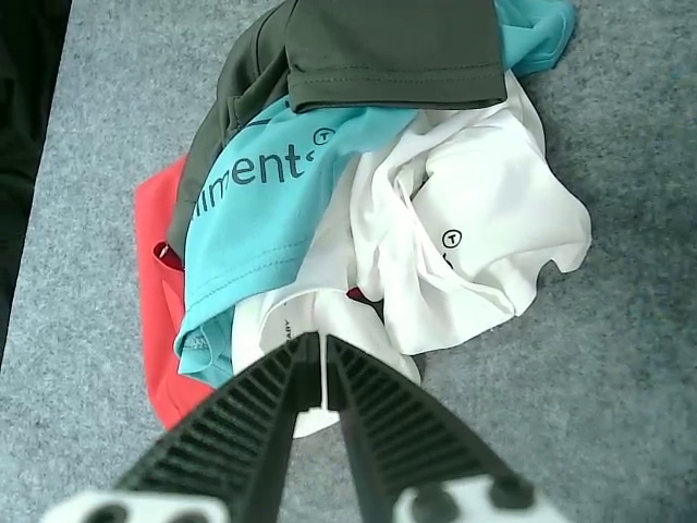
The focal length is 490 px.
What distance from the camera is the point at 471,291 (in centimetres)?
26.3

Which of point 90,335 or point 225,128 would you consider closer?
point 225,128

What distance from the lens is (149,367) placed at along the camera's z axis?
313 millimetres

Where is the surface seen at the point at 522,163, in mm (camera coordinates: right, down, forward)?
(86, -48, 240)

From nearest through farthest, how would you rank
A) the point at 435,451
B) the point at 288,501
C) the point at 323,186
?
1. the point at 435,451
2. the point at 323,186
3. the point at 288,501

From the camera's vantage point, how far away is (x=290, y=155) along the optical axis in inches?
9.25

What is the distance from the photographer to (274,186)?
0.755 feet

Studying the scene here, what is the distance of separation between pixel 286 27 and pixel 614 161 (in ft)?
0.627

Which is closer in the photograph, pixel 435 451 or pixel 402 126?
pixel 435 451

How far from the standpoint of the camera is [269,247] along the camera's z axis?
211 mm

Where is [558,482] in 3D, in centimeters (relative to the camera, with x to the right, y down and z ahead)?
(11.3, 11.7, 26.3)

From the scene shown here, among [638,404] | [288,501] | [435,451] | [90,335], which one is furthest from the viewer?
[90,335]

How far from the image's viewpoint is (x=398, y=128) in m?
0.240

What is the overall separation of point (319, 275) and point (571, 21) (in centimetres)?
20.0

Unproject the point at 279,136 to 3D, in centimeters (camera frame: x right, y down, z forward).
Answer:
(-3.2, -6.0, 23.4)

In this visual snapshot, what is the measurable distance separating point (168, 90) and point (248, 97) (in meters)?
0.159

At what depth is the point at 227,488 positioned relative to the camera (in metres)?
0.080

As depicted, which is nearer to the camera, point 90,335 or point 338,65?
point 338,65

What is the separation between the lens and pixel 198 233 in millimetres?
244

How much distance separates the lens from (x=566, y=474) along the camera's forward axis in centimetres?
26.2

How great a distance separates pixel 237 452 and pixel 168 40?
15.18 inches

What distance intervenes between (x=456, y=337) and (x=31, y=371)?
34.0 cm

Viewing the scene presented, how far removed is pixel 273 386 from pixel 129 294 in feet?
1.000
